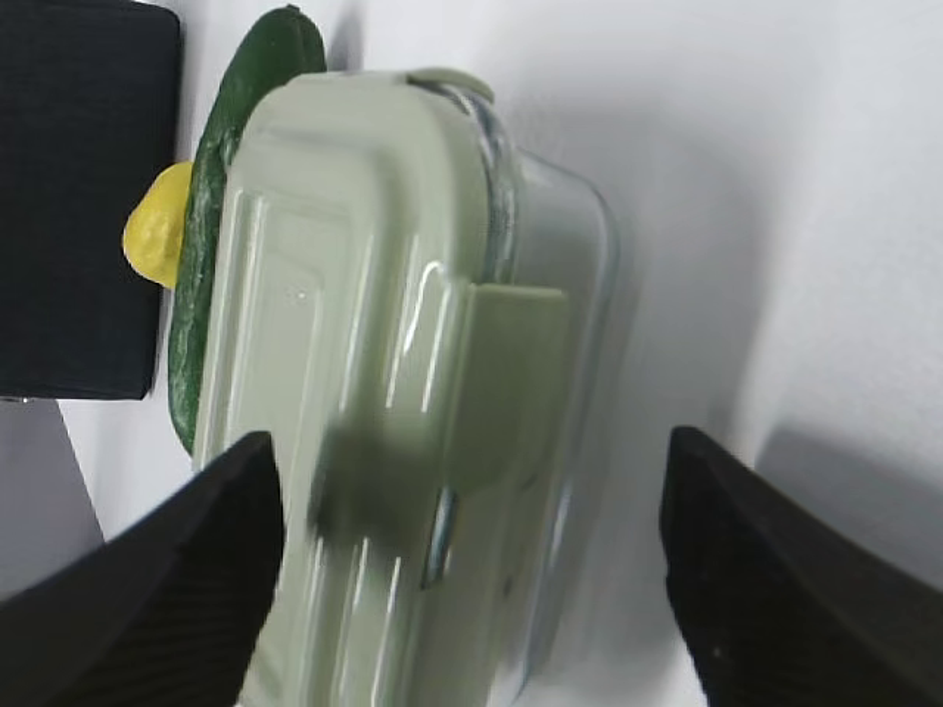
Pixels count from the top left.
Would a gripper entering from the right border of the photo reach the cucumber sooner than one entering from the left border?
no
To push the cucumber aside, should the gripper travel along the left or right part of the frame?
left
